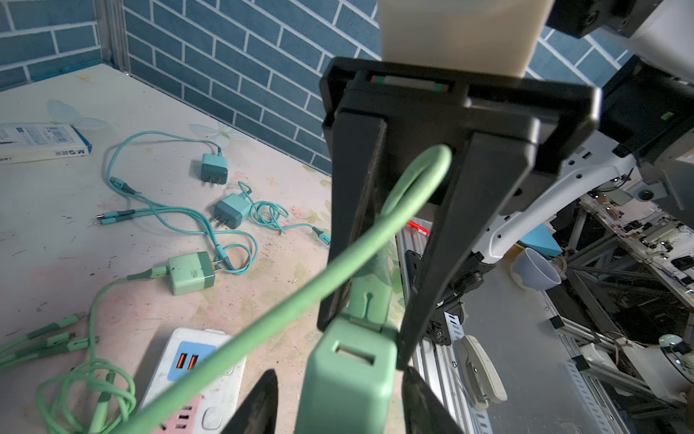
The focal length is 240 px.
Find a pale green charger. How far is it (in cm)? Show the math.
Position in the image: (192, 272)
Edge pixels: (186, 254), (194, 291)
Size in the image = sqrt((194 - 186)^2 + (291 - 254)^2) = 38 px
Real size: about 4.5 cm
Depth = focal length * real size / size in the image = 240 * 4.5 / 38 = 28.4 cm
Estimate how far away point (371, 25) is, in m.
0.47
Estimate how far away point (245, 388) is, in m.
0.27
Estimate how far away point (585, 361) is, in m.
0.59
